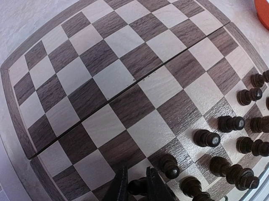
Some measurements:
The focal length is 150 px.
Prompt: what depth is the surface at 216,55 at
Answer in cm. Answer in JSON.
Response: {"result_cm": 13.2}

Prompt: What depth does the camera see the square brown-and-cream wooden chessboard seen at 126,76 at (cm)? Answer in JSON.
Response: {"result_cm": 13.2}

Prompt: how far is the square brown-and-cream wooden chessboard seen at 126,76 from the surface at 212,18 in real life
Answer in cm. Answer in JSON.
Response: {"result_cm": 12.4}

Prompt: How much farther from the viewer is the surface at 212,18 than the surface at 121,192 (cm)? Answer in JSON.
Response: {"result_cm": 7.4}

